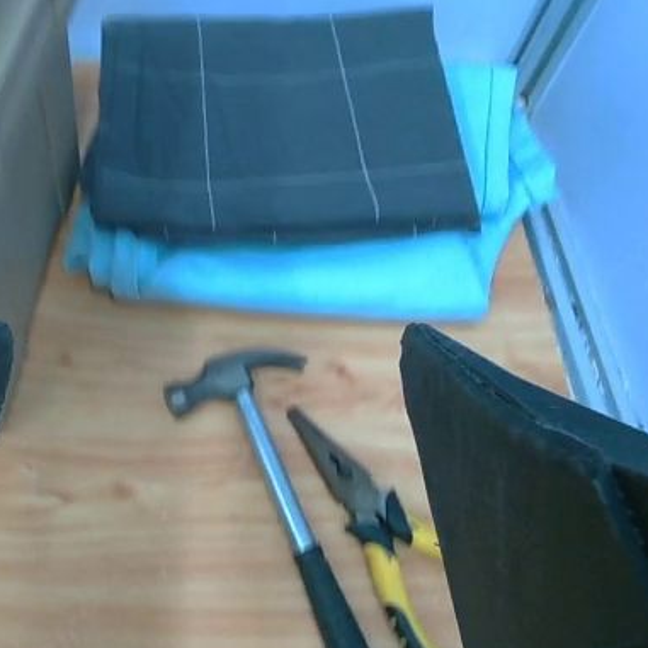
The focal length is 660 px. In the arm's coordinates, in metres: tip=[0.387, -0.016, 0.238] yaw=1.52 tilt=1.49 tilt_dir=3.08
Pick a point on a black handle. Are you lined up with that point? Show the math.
Black handle: at (344, 640)
Going straight down, the gripper lands at: (184, 554)
Gap right in the image ≈ 0.074 m
Gap up in the image ≈ -0.038 m
Image right, in the arm's axes = (cos(yaw), sin(yaw)) = (cos(1.52), sin(1.52)) = (0.051, 0.999)
Image up, in the arm's axes = (-sin(yaw), cos(yaw)) = (-0.999, 0.051)
Move = gap right * image right + gap up * image up = 0.074 * (0.051, 0.999) + (-0.038) * (-0.999, 0.051) = (0.042, 0.072) m
Target = tip + move = (0.387, -0.016) + (0.042, 0.072) = (0.429, 0.056) m
Length of the move = sqrt(0.042^2 + 0.072^2) = 0.083 m
Lined up (within 0.02 m)? 0.083 >= 0.02, so no
